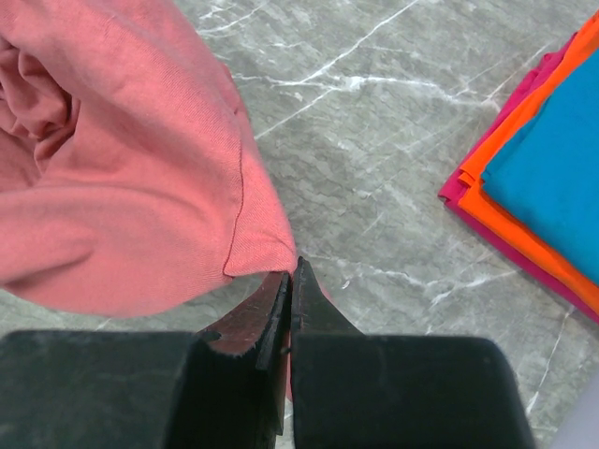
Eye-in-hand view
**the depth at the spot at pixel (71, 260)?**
218 mm

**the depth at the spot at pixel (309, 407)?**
30 mm

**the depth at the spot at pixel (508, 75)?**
363 mm

